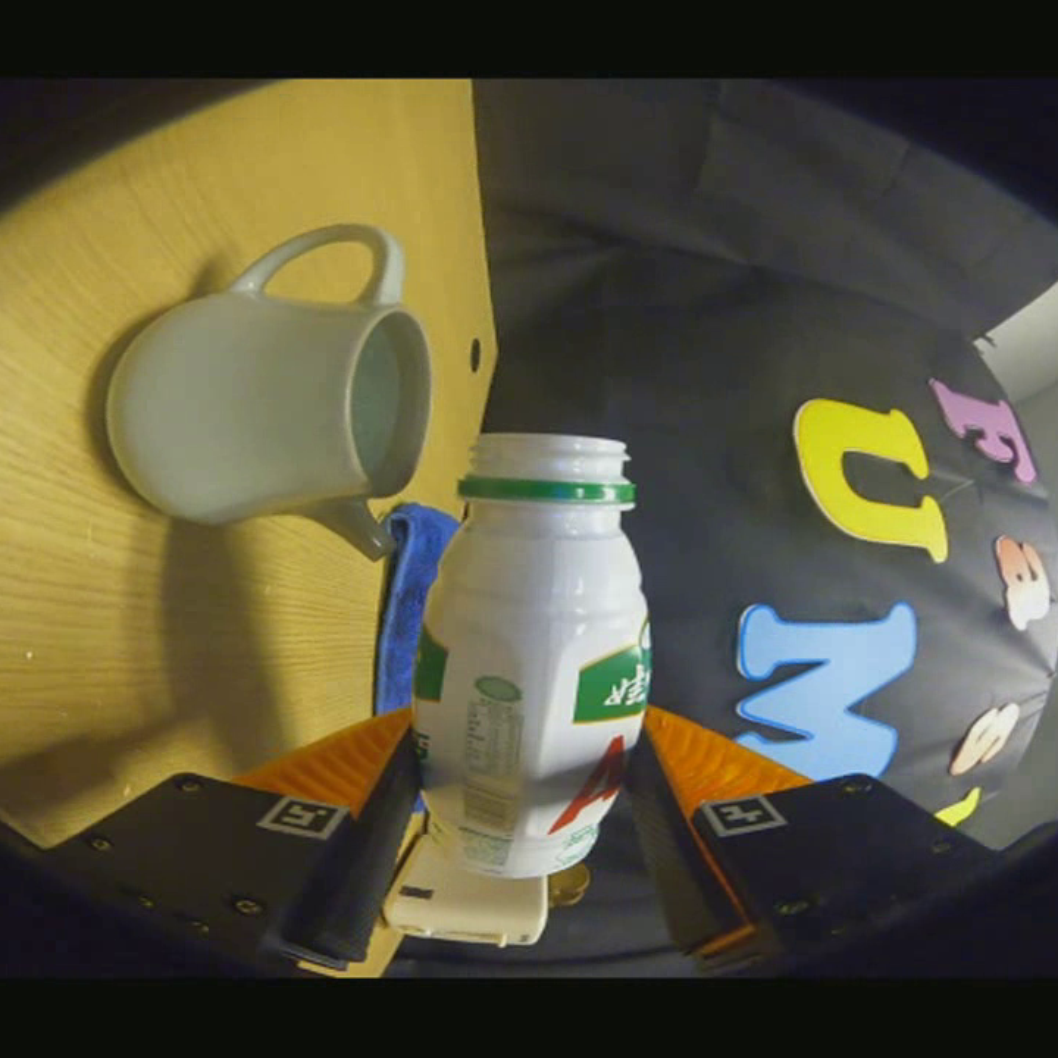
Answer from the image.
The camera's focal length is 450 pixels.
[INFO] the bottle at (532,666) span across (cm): 6
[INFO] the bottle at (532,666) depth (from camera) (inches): 4
